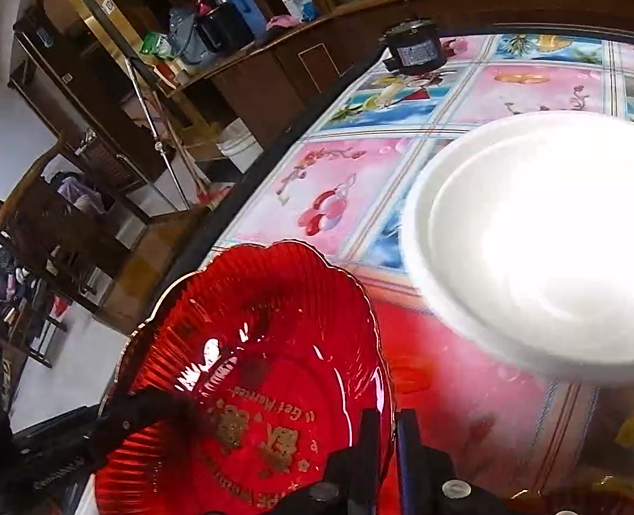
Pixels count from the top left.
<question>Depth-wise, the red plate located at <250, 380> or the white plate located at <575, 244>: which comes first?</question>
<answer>Going with the white plate.</answer>
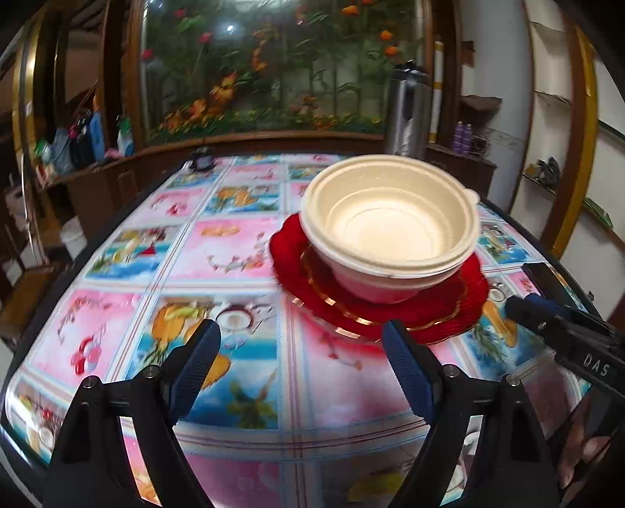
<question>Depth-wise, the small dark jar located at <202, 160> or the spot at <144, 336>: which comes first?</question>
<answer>Going with the spot at <144, 336>.</answer>
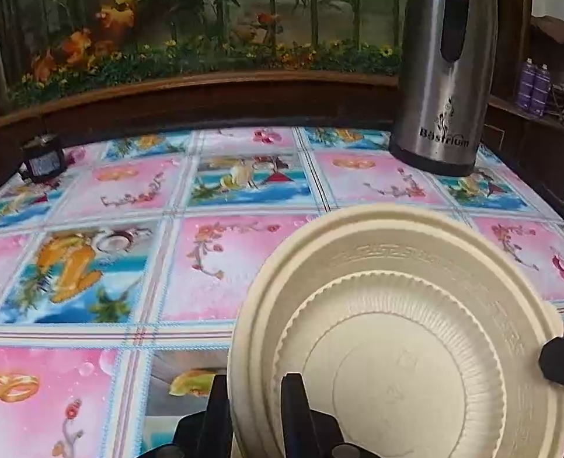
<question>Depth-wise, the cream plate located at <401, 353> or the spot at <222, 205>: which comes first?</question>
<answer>Going with the cream plate located at <401, 353>.</answer>
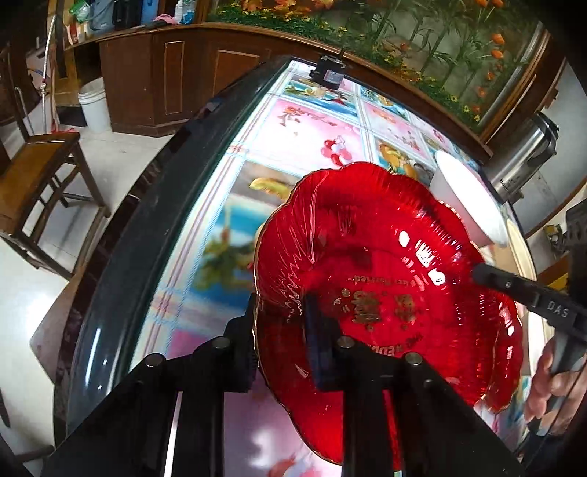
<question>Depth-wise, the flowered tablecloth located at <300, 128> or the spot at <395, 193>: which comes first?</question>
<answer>Going with the spot at <395, 193>.</answer>
